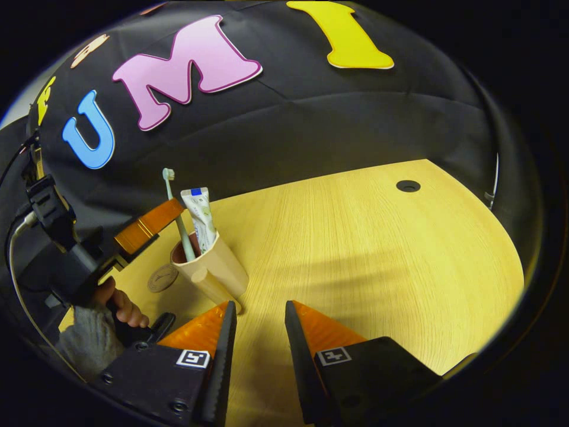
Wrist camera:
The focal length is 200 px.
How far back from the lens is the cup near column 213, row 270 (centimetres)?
About 20 centimetres.
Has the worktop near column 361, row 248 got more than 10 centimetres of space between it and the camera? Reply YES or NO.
YES.
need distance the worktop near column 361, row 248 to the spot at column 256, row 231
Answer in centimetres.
Looks like 21 centimetres.
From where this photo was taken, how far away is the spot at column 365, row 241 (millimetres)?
258 millimetres or so.
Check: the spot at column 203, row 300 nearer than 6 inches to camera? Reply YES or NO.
NO.
